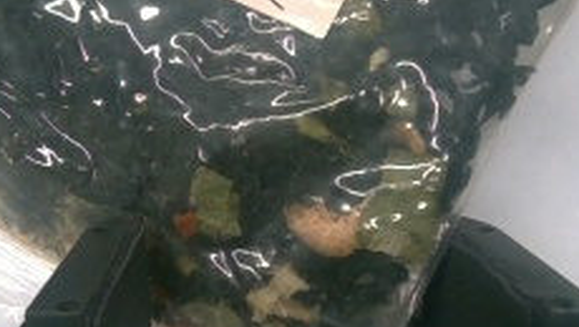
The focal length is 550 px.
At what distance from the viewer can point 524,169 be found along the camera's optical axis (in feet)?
0.426

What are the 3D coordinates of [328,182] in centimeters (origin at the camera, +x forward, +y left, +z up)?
(8.2, -0.6, -0.3)

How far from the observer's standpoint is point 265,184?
8.4 cm

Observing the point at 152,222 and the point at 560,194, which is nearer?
the point at 152,222

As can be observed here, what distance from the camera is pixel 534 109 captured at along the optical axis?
140 mm

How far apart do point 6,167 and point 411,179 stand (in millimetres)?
70

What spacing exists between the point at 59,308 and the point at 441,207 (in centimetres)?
5.3

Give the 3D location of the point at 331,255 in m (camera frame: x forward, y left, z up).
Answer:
(0.081, -0.006, -0.014)

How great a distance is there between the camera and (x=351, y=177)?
8.2cm

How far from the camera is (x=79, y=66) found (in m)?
0.092

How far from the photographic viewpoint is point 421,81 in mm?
82

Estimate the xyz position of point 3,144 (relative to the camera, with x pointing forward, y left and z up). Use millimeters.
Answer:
(95, 51, 3)

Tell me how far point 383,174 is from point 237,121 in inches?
0.92

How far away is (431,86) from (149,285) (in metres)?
0.053

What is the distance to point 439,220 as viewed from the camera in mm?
80

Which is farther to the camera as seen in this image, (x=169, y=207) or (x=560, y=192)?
(x=560, y=192)

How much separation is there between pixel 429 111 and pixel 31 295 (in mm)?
77

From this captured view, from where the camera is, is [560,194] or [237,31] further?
[560,194]

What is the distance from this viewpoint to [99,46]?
0.091 metres

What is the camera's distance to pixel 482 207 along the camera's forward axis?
4.84 inches
